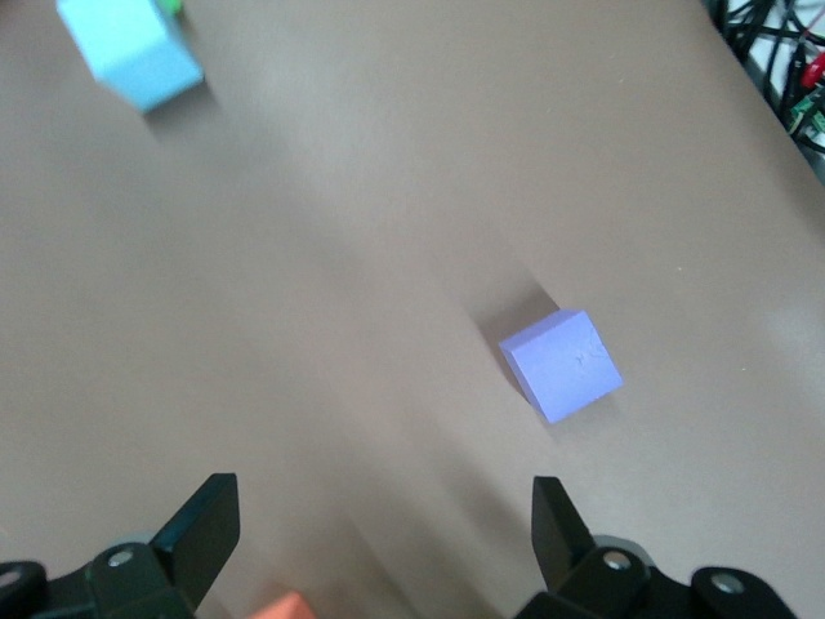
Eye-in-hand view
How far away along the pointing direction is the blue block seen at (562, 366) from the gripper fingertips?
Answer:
The blue block seen at (562, 366) lies ahead of the gripper tips, along the gripper axis, by 19.1 cm.
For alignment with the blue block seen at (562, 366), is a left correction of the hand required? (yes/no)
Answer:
No
